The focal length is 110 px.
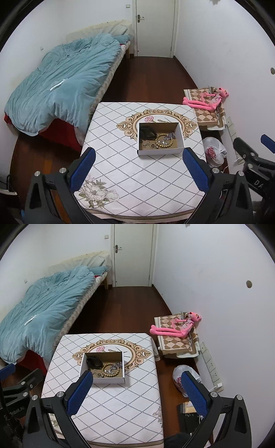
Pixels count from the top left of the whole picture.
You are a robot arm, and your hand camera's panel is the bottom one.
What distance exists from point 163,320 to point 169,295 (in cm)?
67.2

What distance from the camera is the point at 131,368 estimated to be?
0.473m

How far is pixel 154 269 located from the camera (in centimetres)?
196.5

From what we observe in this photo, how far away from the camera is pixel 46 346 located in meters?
0.437

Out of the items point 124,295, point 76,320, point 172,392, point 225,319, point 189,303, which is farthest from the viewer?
point 124,295

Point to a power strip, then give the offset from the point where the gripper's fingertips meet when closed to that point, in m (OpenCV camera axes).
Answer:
(210, 363), offset (0.586, 0.142, 0.548)

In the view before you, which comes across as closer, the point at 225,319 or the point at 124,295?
the point at 225,319

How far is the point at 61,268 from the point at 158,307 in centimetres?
232.1

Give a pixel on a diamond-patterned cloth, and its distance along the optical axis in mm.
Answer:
(120, 404), 360 mm

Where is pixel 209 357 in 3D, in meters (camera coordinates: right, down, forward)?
(0.583, 0.127, 0.694)

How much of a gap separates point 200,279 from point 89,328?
1385 mm

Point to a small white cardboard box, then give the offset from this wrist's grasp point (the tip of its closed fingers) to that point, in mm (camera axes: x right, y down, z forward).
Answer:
[110,380], offset (-104, 117, 256)

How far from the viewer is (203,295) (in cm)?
70.6

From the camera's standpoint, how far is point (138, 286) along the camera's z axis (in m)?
2.348

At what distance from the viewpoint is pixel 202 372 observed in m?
0.778

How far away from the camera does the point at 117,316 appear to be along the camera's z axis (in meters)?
1.492

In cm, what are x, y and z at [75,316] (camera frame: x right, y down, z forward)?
(-52.6, -20.8, 79.6)

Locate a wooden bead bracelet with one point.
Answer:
(111, 370)

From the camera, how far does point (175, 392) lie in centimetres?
79.6

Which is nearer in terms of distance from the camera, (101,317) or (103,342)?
(103,342)

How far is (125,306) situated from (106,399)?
155.0cm
